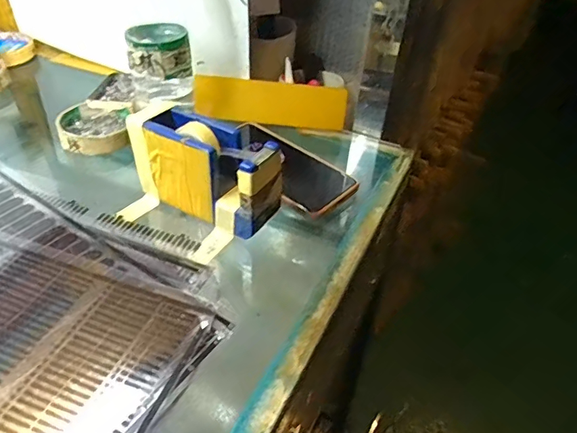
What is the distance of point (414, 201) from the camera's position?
106.9cm

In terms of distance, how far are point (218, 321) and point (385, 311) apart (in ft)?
3.043

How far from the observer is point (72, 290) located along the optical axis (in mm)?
360

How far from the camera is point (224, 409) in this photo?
300 mm

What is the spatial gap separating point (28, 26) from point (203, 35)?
0.350 meters

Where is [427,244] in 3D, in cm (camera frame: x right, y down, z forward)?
(32.3, 6.5, 107.5)

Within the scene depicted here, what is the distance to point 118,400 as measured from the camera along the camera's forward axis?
29.5 cm

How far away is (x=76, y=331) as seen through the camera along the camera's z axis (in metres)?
0.333

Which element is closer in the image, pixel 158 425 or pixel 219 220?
pixel 158 425

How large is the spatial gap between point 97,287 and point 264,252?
1.113 ft

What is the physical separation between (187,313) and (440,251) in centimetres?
87.2

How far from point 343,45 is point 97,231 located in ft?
1.271

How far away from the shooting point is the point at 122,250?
39.4 centimetres

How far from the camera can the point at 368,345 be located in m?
1.194

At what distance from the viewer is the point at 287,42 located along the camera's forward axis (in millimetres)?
638

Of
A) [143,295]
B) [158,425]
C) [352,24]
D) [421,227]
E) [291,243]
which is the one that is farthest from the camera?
[421,227]

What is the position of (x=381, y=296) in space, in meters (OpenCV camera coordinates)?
(0.230, 0.199, 1.153)

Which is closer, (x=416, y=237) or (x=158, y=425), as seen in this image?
(x=158, y=425)

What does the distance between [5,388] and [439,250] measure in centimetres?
96.7

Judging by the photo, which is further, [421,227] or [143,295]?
[421,227]

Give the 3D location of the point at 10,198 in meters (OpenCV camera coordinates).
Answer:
(-0.264, -0.017, 0.441)

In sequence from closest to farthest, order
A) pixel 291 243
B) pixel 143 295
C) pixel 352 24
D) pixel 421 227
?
pixel 143 295
pixel 352 24
pixel 291 243
pixel 421 227

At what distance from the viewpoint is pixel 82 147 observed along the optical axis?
1.643 feet
